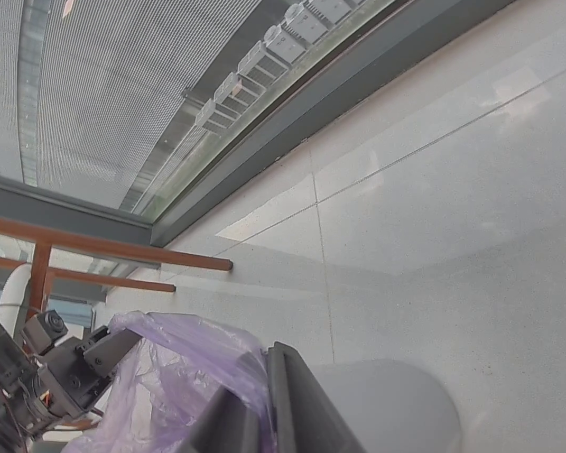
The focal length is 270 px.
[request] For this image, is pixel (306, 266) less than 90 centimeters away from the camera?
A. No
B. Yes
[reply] B
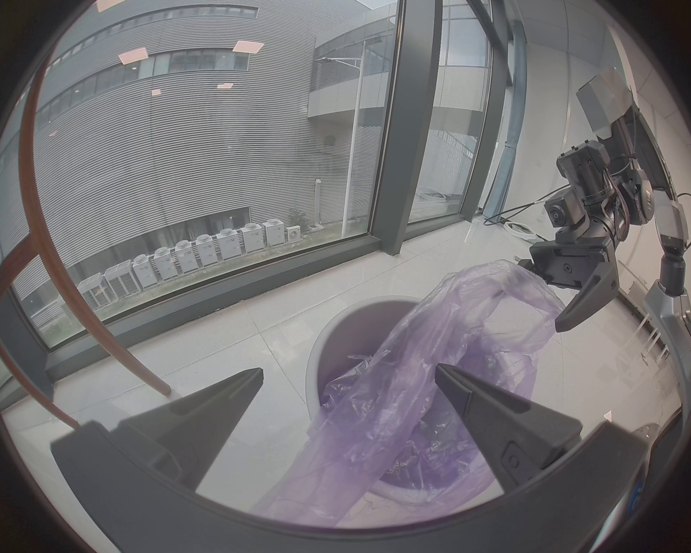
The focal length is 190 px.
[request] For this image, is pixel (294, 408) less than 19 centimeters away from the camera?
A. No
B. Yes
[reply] A
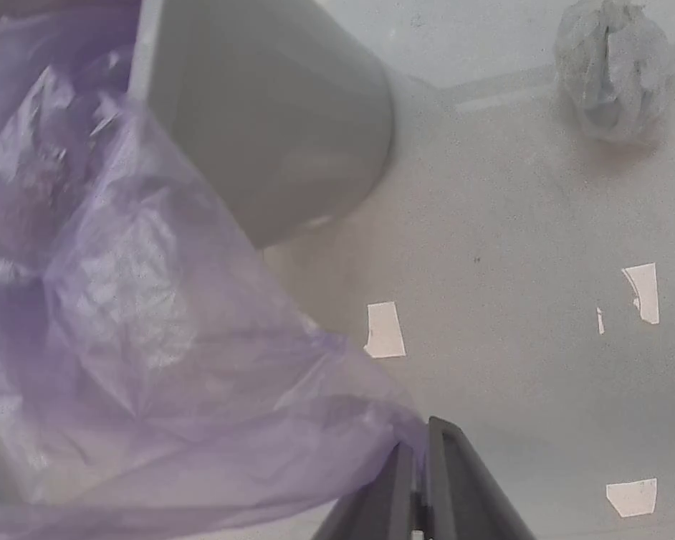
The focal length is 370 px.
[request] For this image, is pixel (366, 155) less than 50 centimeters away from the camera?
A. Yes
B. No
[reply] A
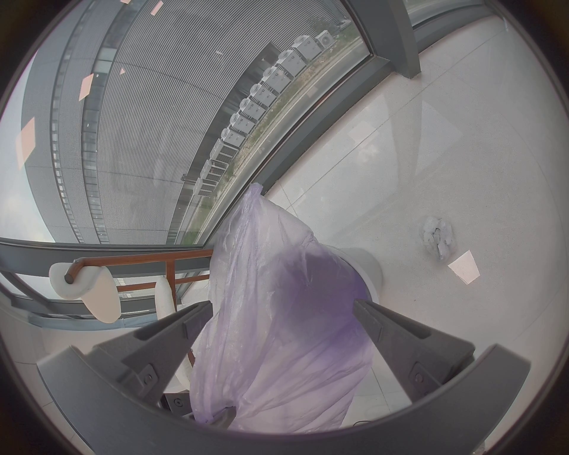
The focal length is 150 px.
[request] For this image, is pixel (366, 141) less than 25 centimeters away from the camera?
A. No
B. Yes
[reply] A
